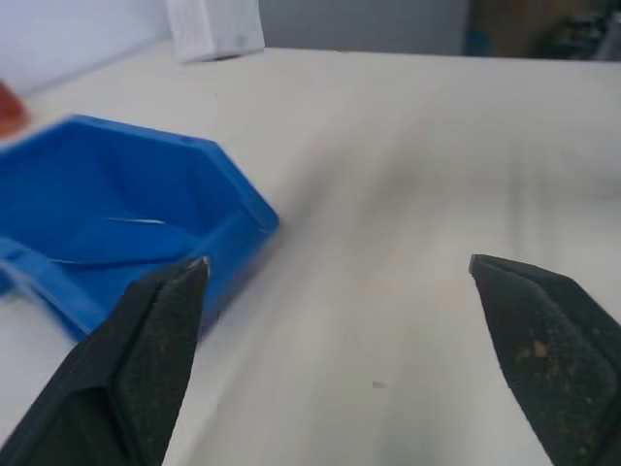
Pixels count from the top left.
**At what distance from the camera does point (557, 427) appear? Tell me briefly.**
I'd say 2.7 inches.

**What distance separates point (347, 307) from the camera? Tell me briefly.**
Its depth is about 9.0 inches.

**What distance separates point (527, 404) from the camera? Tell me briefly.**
Somewhere near 3.1 inches.

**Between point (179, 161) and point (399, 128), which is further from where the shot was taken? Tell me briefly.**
Point (399, 128) is more distant.

